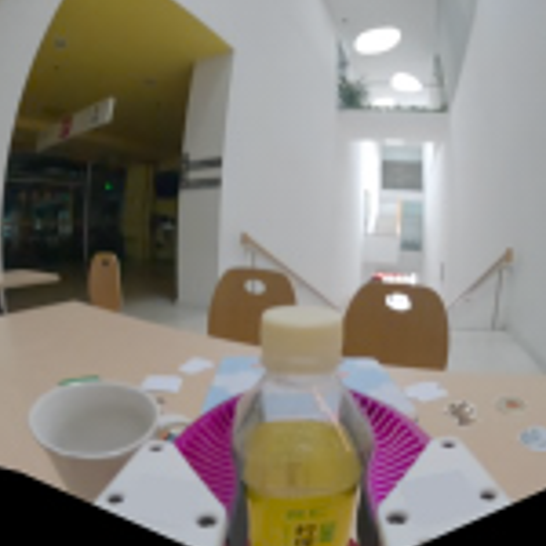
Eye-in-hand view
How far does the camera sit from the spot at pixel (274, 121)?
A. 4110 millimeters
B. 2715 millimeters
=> A.
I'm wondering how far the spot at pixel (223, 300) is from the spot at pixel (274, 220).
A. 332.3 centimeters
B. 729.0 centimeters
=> A.
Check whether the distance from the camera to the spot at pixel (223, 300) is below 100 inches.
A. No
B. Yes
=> B.
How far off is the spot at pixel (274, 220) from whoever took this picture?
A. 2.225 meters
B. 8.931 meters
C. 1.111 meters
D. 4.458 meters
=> D.
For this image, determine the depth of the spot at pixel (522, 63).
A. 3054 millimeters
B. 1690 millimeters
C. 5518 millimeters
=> B.
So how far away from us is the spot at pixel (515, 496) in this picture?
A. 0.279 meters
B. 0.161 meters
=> B.
